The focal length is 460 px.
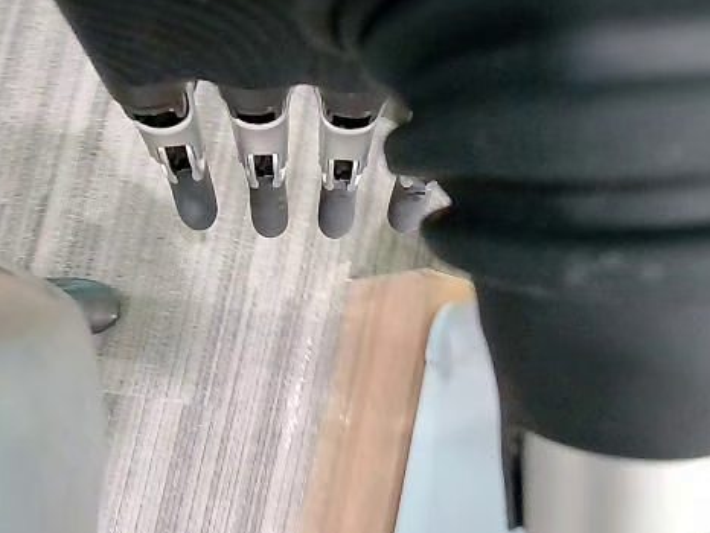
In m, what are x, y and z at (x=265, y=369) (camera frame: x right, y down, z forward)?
(-0.114, 0.132, 0.575)

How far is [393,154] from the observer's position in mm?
62

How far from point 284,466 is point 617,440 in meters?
0.593

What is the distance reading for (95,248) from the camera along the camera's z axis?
49.7 cm

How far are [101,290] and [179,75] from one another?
47.0 cm

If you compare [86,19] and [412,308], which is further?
[412,308]

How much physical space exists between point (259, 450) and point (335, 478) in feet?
0.355

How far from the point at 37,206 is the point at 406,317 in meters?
0.424

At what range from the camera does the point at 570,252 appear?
0.046m

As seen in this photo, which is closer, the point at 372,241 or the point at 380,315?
the point at 380,315

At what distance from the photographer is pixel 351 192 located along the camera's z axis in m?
0.151

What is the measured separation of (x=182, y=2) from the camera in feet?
0.216

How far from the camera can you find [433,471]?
43.0cm

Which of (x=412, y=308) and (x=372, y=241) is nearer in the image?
(x=412, y=308)

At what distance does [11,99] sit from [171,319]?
0.929 feet

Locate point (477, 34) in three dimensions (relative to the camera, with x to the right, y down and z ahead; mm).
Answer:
(12, -22, 48)

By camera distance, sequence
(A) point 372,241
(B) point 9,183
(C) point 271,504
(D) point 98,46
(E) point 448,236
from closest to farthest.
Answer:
(E) point 448,236 → (D) point 98,46 → (B) point 9,183 → (C) point 271,504 → (A) point 372,241

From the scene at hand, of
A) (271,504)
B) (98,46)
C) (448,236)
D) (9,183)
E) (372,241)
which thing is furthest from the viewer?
(372,241)

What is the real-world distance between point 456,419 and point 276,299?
0.888 feet

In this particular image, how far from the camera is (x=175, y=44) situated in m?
0.076

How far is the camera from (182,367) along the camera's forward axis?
0.530 metres

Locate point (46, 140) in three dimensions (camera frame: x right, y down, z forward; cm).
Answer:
(-33.2, -13.5, 48.5)

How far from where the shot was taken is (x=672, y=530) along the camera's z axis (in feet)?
0.158
